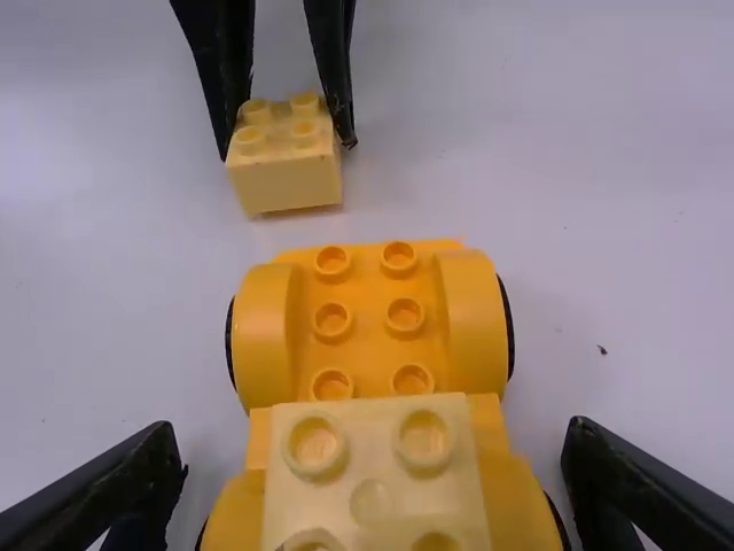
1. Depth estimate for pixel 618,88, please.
17.5 cm.
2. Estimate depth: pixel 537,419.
10.6 cm.
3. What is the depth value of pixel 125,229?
15.1 cm.
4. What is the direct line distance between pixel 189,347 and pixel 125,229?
5.6 cm.
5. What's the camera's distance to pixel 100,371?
12.1 cm.
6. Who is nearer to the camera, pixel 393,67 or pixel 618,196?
Pixel 618,196.
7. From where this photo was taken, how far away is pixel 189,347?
12.4 cm.
